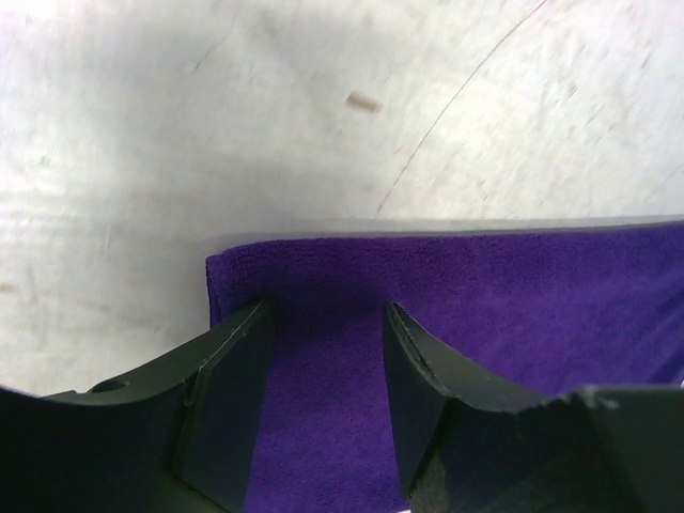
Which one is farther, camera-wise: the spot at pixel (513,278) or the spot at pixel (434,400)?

The spot at pixel (513,278).

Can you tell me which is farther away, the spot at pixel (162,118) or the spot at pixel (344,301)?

The spot at pixel (344,301).

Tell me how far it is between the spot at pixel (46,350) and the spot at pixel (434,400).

13.1 centimetres.

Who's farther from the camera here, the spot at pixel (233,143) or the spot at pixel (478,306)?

The spot at pixel (478,306).

